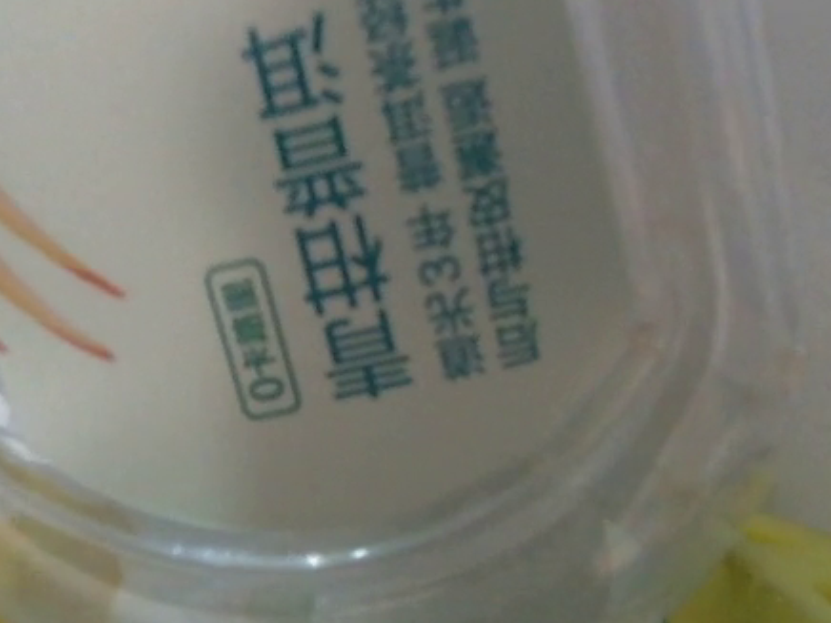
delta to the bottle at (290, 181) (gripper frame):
left 1.2cm, up 4.0cm, forward 1.8cm
